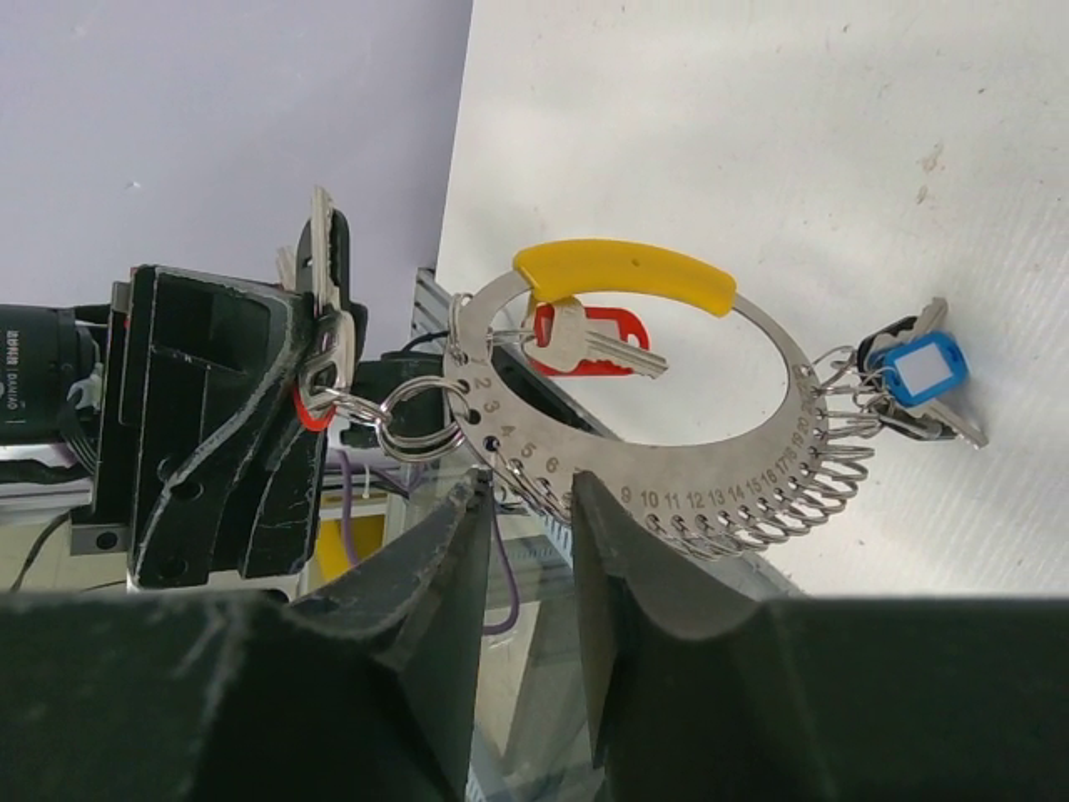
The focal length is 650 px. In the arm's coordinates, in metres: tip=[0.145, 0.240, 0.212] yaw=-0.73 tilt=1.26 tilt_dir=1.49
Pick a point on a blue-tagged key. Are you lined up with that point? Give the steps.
Blue-tagged key: at (922, 368)
Spot straight below the gripper: (788, 463)
Offset right in the picture: about -0.010 m (measured parallel to the ground, though from here the point appears right of the landing spot)
Offset up in the picture: about 0.030 m
Picture right, in the arm's axes = (cos(yaw), sin(yaw)) = (cos(-0.73), sin(-0.73)) = (0.745, -0.667)
Picture up, in the arm's axes = (-sin(yaw), cos(yaw)) = (0.667, 0.745)
Move = offset right * picture right + offset up * picture up = -0.010 * (0.745, -0.667) + 0.030 * (0.667, 0.745) = (0.013, 0.029) m
New position = tip + move = (0.145, 0.240) + (0.013, 0.029) = (0.158, 0.269) m
Distance to move = sqrt(0.013^2 + 0.029^2) = 0.032 m
Lined up (within 0.02 m)? 0.032 >= 0.02, so no
